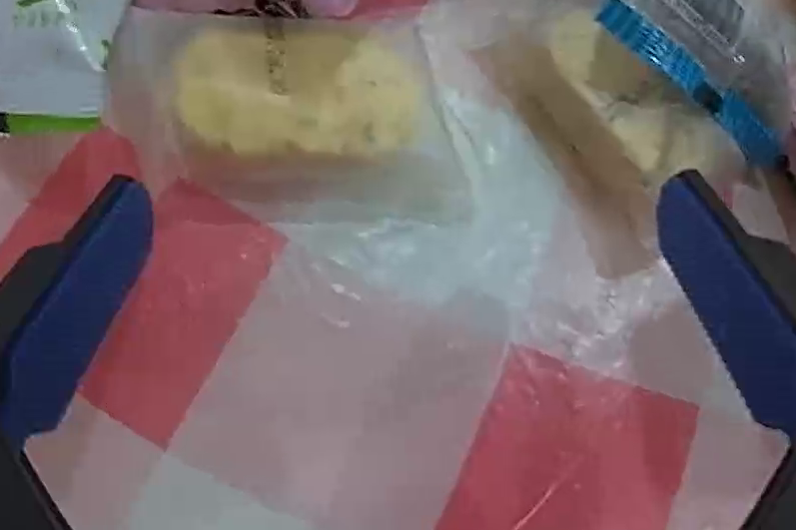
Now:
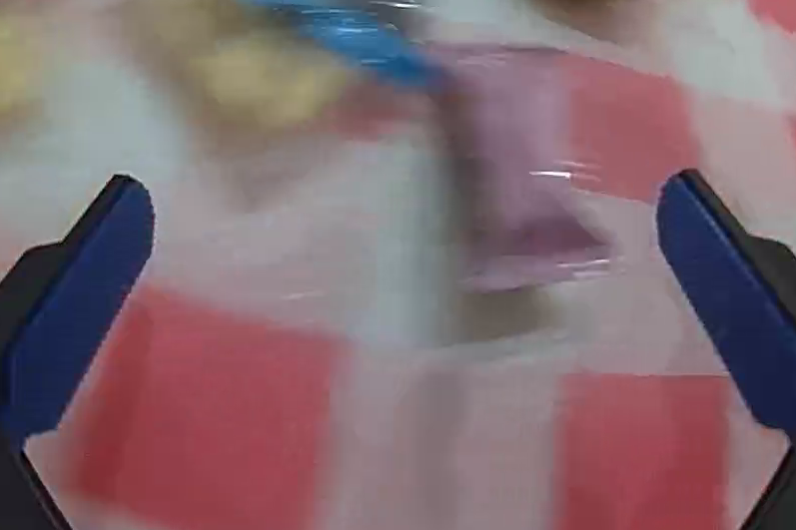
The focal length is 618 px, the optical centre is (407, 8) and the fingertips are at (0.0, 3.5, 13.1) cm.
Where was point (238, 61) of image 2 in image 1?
[644, 133]
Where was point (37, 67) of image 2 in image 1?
[428, 111]
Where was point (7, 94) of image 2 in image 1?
[407, 139]
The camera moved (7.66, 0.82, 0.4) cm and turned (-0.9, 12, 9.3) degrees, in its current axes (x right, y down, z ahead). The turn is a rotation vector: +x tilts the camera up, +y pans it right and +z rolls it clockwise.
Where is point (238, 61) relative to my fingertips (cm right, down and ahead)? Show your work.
In image 1: (644, 133)
Lens distortion: too large to triangulate
Depth ≈ 15.5 cm
Right of the camera ≈ -4.4 cm
Down from the camera ≈ 1.4 cm
Offset = (right, down, depth) − fingertips = (-4.4, 1.4, 15.5) − (0.0, 3.5, 13.1) = (-4.4, -2.1, 2.4) cm
Between the fingers? no
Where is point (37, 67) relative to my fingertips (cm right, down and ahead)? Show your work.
In image 1: (428, 111)
Lens distortion: too large to triangulate
Depth ≈ 15.3 cm
Right of the camera ≈ -10.6 cm
Down from the camera ≈ 1.7 cm
Offset = (right, down, depth) − fingertips = (-10.6, 1.7, 15.3) − (0.0, 3.5, 13.1) = (-10.6, -1.8, 2.2) cm
Between the fingers? no
